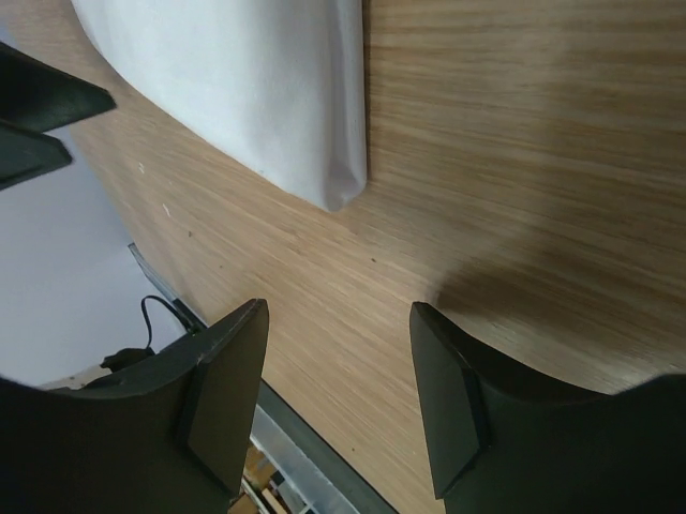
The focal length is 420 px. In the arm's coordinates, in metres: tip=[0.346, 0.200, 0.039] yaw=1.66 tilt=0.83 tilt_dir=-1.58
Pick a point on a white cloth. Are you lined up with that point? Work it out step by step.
White cloth: at (261, 75)
Spot straight below the gripper: (387, 270)
Error right in the picture ≈ -0.030 m
Error up in the picture ≈ 0.073 m
Picture right, in the arm's axes = (cos(yaw), sin(yaw)) = (cos(1.66), sin(1.66)) = (-0.089, 0.996)
Picture up, in the arm's axes = (-sin(yaw), cos(yaw)) = (-0.996, -0.089)
Move = error right × picture right + error up × picture up = -0.030 × (-0.089, 0.996) + 0.073 × (-0.996, -0.089) = (-0.070, -0.036) m
Goal = tip + move = (0.346, 0.200) + (-0.070, -0.036) = (0.276, 0.164) m
Length of the move = √((-0.070)² + (-0.036)²) = 0.079 m
Lined up (within 0.02 m)? 0.079 ≥ 0.02, so no
